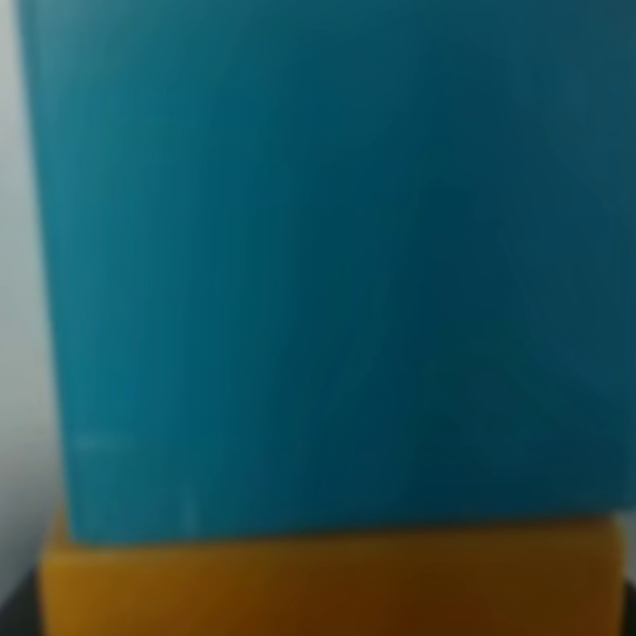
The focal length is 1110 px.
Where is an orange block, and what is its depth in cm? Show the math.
Location: (474, 629)
Endpoints: (44, 625), (618, 625)
Apparent size = 618 - 44 = 574 px
True size ≈ 4.5 cm
Depth = focal length × true size / apparent size = 1110 × 4.5 / 574 = 8.7 cm
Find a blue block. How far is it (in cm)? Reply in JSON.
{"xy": [353, 163], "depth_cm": 8.1}
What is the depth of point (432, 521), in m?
0.090
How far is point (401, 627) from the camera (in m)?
0.091
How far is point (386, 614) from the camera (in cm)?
9.0
